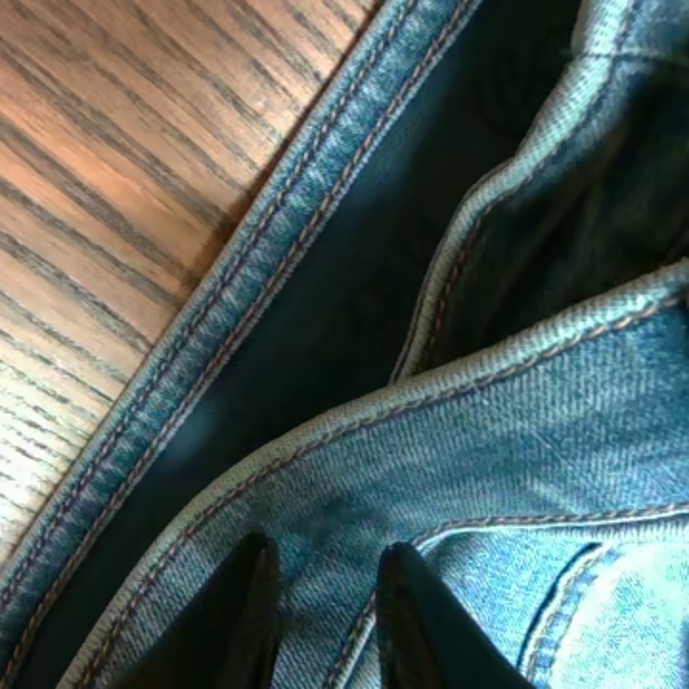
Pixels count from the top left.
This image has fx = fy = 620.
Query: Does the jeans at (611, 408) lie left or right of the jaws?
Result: Right
